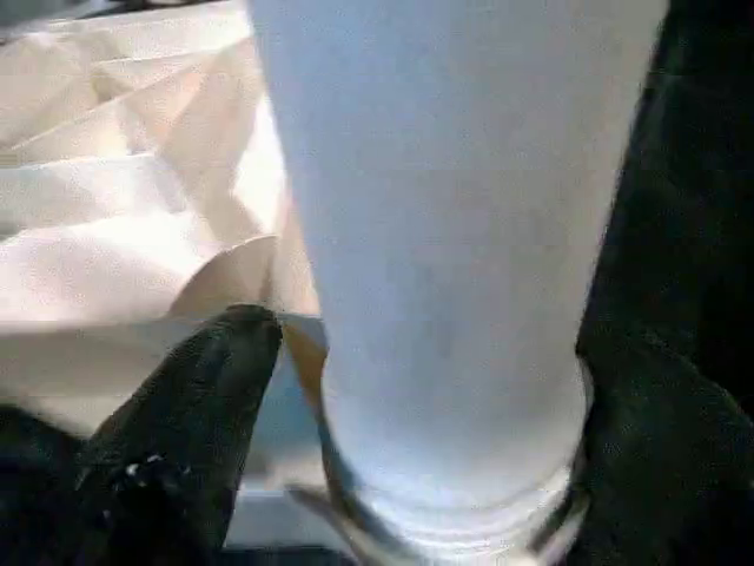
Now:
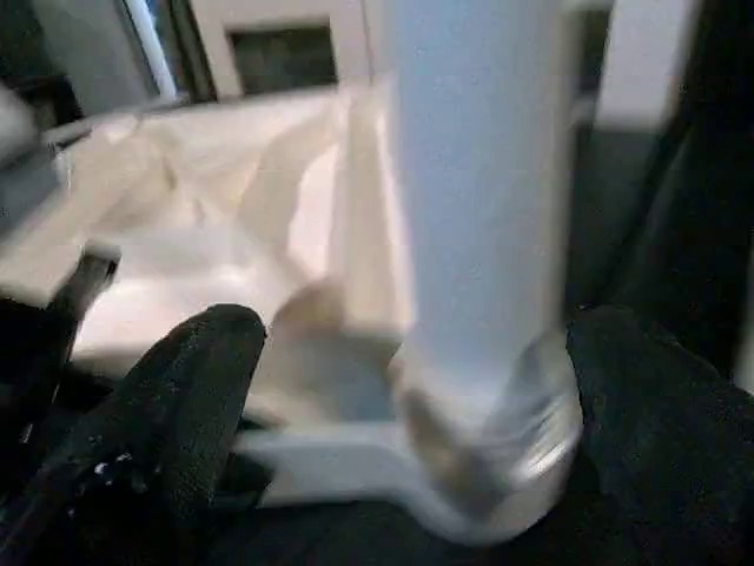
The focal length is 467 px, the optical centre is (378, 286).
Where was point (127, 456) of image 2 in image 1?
on the gripper
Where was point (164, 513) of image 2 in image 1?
on the gripper
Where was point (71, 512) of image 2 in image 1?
on the gripper
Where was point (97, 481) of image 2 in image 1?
on the gripper
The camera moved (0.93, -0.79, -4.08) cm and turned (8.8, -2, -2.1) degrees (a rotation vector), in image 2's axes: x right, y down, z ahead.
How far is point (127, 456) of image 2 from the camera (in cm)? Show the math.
Match in image 1: it moves with the camera, so can't triangulate
Estimated depth: about 5.4 cm
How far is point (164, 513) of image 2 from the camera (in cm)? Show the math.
Match in image 1: it moves with the camera, so can't triangulate
Estimated depth: about 5.7 cm
